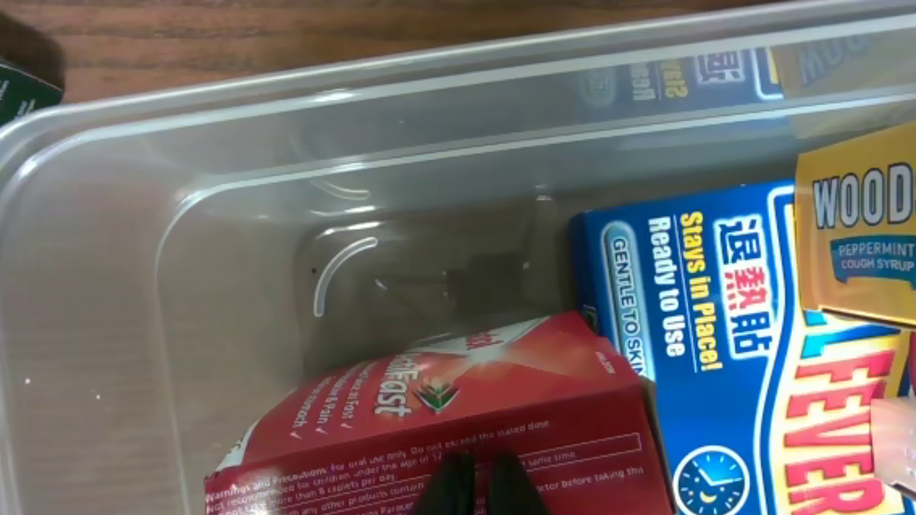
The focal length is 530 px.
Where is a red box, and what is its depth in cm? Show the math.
Position in the image: (432, 422)
Endpoints: (206, 500), (649, 409)
Size in the image = sqrt((649 - 206)^2 + (500 - 409)^2) = 452 px
Actual size ≈ 7.8 cm
Distance from the camera = focal length * actual size / size in the image = 530 * 7.8 / 452 = 9.1 cm
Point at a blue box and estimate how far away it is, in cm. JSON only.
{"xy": [724, 372], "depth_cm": 13.8}
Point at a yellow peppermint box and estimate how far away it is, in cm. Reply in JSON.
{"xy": [895, 226], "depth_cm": 10.4}
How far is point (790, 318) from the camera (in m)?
0.14
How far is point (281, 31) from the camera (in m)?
0.17
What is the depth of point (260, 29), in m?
0.17
